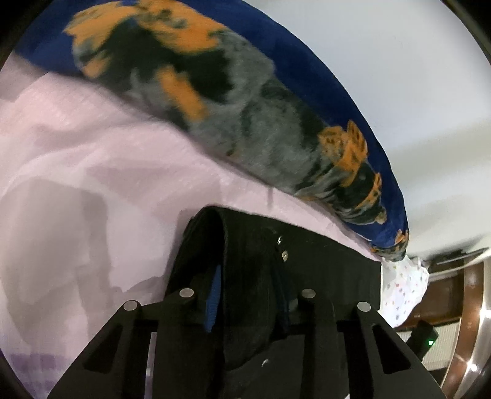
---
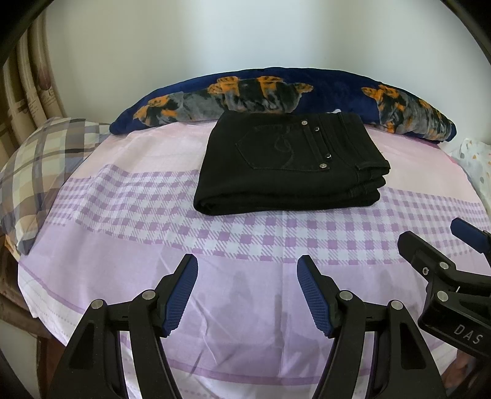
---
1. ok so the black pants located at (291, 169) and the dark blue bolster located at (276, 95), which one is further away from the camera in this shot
The dark blue bolster
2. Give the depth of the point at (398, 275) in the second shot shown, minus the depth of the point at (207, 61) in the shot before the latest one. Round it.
9 cm
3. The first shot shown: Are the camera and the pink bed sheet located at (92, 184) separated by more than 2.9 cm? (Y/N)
Y
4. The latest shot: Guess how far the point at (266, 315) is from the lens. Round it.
Approximately 16 cm
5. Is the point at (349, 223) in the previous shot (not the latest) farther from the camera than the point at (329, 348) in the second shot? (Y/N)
Y
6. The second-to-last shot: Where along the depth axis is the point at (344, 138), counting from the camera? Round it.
Approximately 13 cm
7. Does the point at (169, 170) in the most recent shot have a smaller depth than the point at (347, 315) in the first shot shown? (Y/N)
N
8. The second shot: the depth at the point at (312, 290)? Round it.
Approximately 8 cm
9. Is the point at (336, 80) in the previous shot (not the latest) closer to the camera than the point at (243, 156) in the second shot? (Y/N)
Y
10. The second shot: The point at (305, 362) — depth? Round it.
Approximately 13 cm
